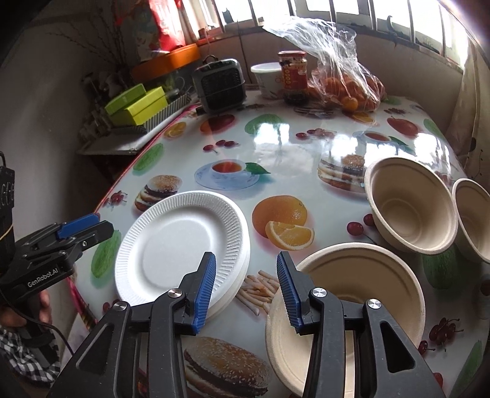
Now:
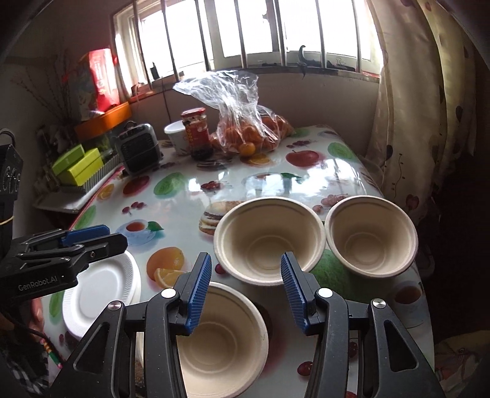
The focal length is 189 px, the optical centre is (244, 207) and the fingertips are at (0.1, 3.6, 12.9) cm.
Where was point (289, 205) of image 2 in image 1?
[423, 172]
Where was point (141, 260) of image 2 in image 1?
[245, 209]
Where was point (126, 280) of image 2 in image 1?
[227, 233]
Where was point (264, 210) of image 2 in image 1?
[400, 170]
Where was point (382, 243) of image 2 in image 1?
[477, 232]
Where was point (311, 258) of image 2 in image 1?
[448, 232]
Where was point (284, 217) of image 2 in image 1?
[417, 183]
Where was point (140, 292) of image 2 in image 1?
[249, 249]
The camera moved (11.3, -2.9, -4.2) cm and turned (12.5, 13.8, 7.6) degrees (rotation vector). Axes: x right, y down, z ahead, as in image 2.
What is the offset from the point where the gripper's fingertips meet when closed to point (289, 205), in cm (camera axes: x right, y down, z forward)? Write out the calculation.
Same point in image 1: (423, 172)
Lens distortion: too large to triangulate
Depth by eye ~ 24.8 cm
Right of the camera ~ 6.1 cm
Down from the camera ~ -0.3 cm
Offset = (right, down, depth) - fingertips = (6.1, -0.3, 24.8) - (0.1, 3.6, 12.9) = (6.0, -3.9, 11.9) cm
Would the fingertips close on that exact spot? no
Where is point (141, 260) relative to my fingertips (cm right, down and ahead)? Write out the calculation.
Same point in image 1: (245, 209)
Lens distortion: too large to triangulate
Depth by eye ~ 26.4 cm
Right of the camera ~ -16.7 cm
Down from the camera ~ 8.6 cm
Offset = (right, down, depth) - fingertips = (-16.7, 8.6, 26.4) - (0.1, 3.6, 12.9) = (-16.8, 5.0, 13.5) cm
Would the fingertips close on that exact spot? no
